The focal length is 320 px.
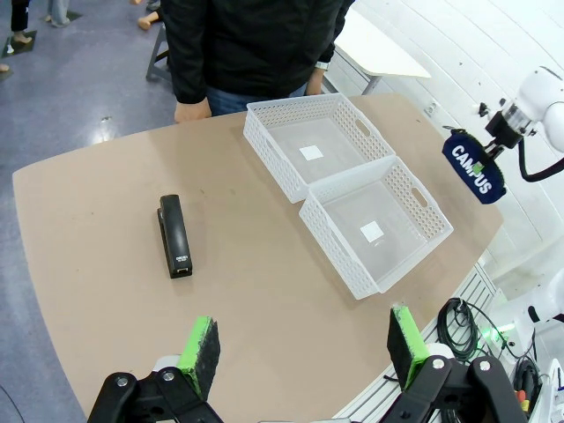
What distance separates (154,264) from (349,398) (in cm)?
36.2

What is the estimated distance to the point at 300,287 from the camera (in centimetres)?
51.2

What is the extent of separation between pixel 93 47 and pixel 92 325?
2.466m

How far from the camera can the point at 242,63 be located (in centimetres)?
62.0

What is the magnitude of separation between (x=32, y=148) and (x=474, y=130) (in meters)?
2.722

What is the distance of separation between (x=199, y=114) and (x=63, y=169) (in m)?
0.341

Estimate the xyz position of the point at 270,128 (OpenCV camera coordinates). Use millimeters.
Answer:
(-39, -220, 673)

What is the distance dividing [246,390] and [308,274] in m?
0.218

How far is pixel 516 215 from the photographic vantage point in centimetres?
173.2

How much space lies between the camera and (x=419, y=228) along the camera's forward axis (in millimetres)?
692

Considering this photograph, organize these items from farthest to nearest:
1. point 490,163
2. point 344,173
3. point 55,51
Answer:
point 55,51, point 490,163, point 344,173

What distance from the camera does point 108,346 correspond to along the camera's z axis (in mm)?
354

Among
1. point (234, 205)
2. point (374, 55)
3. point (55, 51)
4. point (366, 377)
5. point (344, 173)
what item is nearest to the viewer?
point (366, 377)

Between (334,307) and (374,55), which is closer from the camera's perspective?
(334,307)

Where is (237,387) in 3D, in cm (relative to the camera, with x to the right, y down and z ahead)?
(-6.9, 21.8, 39.6)

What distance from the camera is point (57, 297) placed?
1.156 ft

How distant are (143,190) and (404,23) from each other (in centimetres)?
230.5

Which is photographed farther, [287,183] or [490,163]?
[490,163]

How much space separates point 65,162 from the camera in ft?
1.469

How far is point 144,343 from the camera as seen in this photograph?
1.236 feet

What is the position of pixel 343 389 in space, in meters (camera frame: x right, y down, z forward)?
(0.087, 0.251, 0.449)

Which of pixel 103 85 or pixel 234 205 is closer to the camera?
pixel 234 205

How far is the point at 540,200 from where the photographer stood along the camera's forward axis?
1554 millimetres
